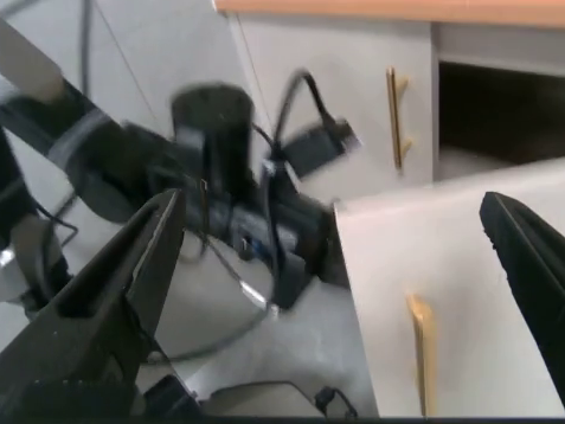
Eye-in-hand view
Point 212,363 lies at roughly forty-one inches from the camera.
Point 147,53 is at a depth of twenty-five inches.
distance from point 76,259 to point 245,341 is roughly nineteen inches
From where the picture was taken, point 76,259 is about thirty inches away.
